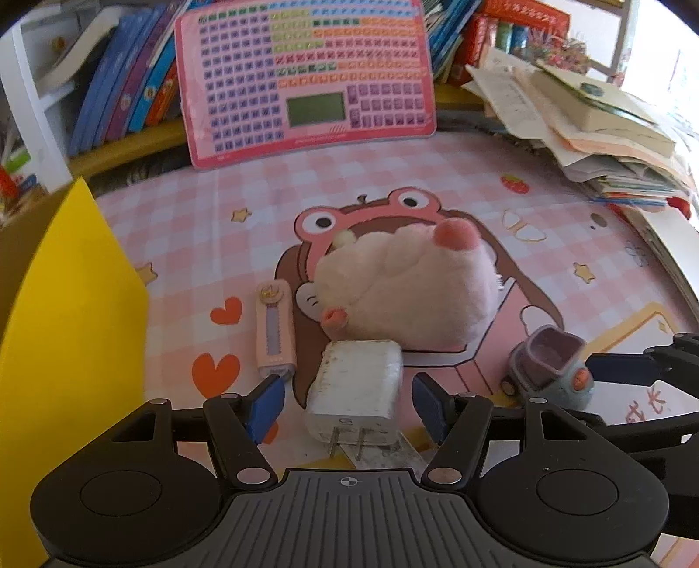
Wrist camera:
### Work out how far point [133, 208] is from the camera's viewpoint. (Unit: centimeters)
Around 30.8 centimeters.

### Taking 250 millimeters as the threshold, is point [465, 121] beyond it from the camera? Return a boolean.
True

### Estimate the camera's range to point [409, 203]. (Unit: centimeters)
Around 30.1 centimeters.

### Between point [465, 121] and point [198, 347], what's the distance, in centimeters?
Around 46.0 centimeters.

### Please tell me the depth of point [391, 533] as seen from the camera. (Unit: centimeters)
Around 4.5 centimeters.

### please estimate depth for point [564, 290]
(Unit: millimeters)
Around 239 millimeters.

